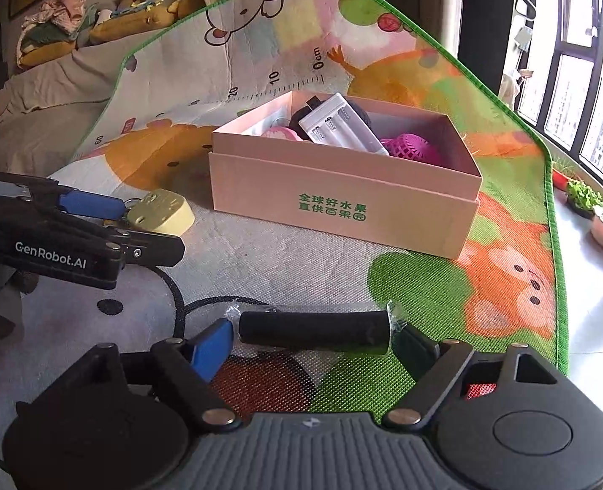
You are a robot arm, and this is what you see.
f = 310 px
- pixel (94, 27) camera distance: 1.03 m.
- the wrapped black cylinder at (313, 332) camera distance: 0.13 m.
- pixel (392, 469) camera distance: 0.04 m.
